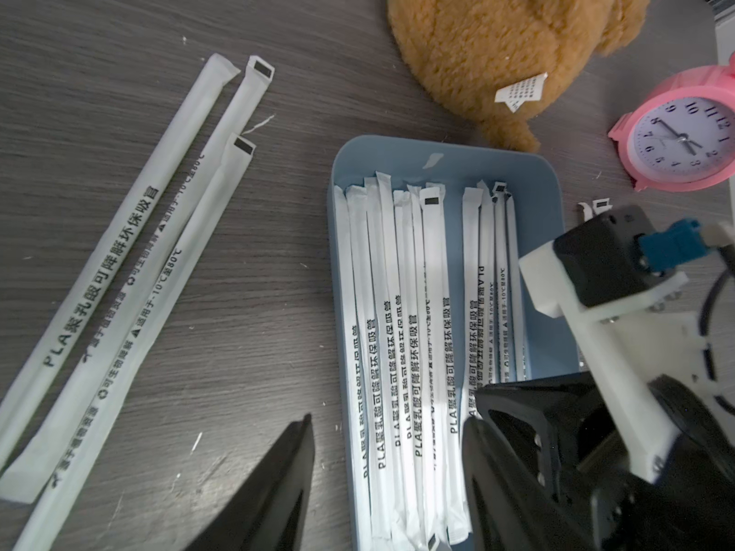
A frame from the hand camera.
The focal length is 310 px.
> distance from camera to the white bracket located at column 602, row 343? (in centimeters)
12 cm
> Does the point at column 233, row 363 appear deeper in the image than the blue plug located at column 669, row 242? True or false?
True
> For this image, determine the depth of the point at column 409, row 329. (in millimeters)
213 mm
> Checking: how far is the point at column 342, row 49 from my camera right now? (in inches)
9 in
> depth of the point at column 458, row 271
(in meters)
0.24 m
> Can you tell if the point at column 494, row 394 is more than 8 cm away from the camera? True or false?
True
